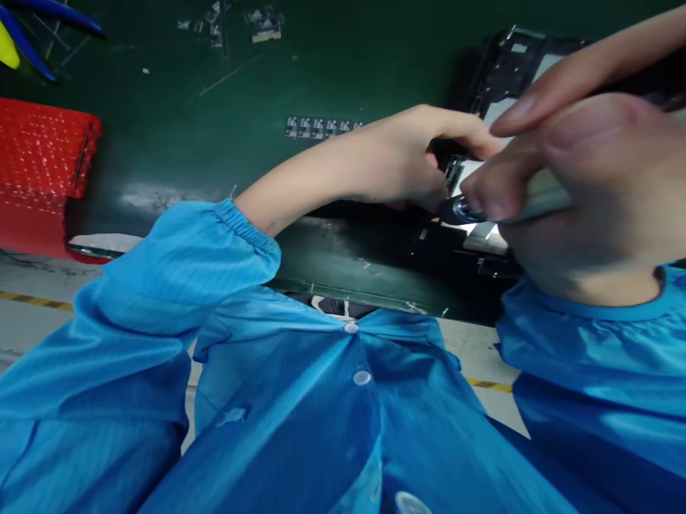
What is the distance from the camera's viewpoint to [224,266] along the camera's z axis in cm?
13.3

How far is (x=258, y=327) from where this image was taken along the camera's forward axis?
0.344 metres

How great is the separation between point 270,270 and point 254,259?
0.015 metres

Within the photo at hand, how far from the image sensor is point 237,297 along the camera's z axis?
358 mm

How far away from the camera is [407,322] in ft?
1.431

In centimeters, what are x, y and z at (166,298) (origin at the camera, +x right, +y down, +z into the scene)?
(-11.7, 3.9, 12.5)

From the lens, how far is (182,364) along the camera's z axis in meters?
0.190

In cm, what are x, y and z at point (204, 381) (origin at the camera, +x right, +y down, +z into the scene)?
(-22.3, 27.8, 32.4)

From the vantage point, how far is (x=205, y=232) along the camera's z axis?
111 mm

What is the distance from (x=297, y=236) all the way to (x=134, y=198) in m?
0.171

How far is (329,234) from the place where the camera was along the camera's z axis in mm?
228

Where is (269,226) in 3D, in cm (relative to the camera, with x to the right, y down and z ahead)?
(-4.4, -2.5, 13.1)

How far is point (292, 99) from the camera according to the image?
0.648 feet

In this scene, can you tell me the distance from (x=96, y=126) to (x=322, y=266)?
0.278 m

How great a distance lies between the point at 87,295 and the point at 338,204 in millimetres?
250

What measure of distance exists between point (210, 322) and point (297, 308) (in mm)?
164

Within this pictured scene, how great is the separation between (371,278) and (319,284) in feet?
0.169

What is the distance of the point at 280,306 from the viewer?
1.194 feet
